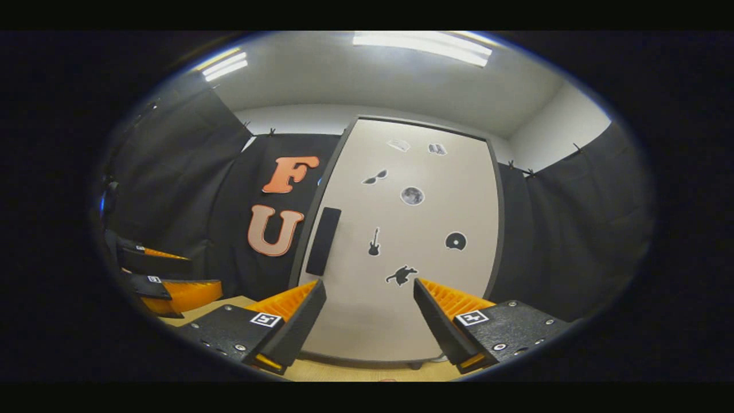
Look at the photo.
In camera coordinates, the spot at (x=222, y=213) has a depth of 83 centimeters.
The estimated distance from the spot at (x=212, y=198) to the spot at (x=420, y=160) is 113 centimeters.
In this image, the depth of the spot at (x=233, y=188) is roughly 89 centimeters.
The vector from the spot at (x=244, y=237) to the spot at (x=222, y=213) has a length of 24 centimeters.
